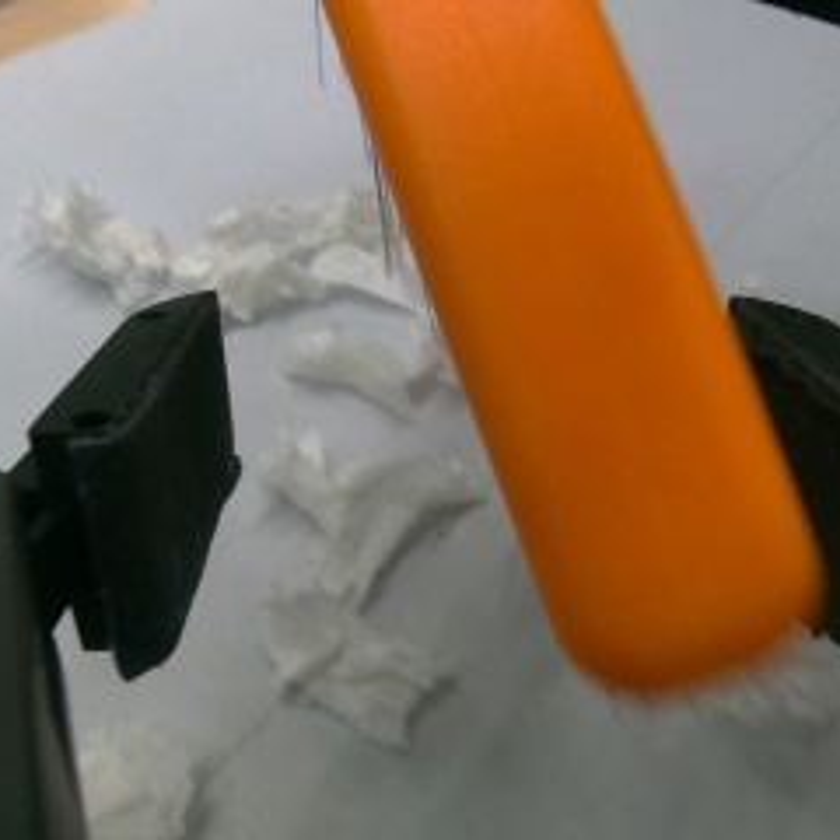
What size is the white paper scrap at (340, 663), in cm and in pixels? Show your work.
Physical span ≈ 3.7 cm
Edges: (269, 625), (417, 705)
Apparent span = √((417 - 269)² + (705 - 625)²) = 168 px
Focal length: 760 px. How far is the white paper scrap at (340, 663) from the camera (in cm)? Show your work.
Distance = focal length × physical span / apparent span = 760 × 3.7 / 168 = 16.7 cm
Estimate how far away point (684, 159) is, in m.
0.29
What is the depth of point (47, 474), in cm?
7.9
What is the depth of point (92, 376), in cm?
8.9
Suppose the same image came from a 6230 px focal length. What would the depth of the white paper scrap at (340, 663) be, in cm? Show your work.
Distance = focal length × physical span / apparent span = 6230 × 3.7 / 168 = 137.2 cm
